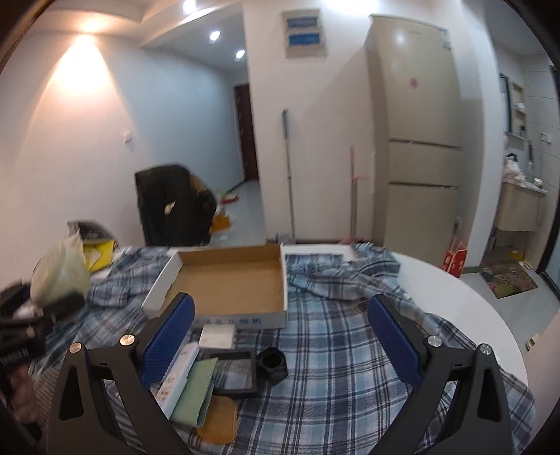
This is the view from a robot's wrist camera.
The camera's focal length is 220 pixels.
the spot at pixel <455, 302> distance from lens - 27.8 cm
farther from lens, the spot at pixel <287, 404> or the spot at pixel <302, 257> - the spot at pixel <302, 257>
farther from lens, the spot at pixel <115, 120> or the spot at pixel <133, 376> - the spot at pixel <115, 120>
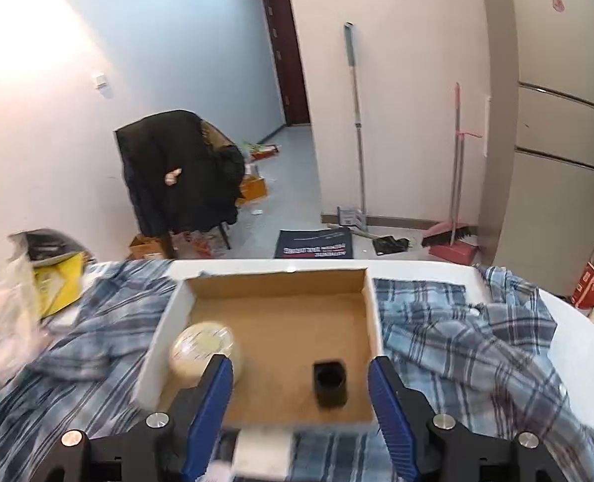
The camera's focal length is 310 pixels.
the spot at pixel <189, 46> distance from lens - 226.0 cm
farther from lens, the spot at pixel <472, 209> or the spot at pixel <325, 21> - the spot at pixel <472, 209>
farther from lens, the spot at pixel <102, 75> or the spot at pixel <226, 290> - the spot at pixel <102, 75>
